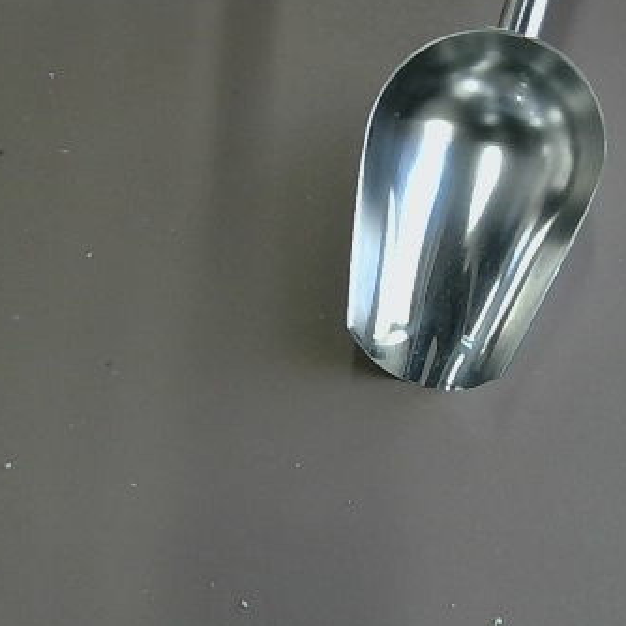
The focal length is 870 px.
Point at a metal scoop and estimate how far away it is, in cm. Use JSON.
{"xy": [471, 227], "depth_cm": 36.3}
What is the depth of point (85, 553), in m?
0.360
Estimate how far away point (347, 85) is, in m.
0.403
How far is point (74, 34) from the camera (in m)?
0.416
